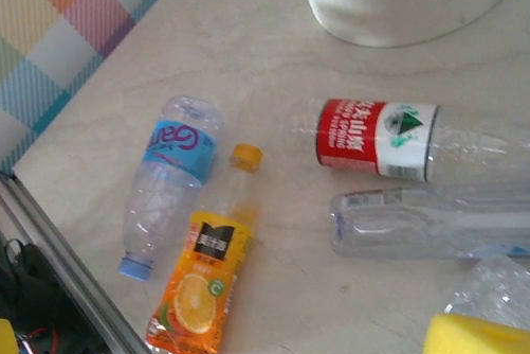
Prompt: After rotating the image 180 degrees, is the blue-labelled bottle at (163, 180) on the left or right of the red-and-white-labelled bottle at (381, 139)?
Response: right

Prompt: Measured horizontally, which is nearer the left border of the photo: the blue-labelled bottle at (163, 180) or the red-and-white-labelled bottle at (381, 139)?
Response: the blue-labelled bottle

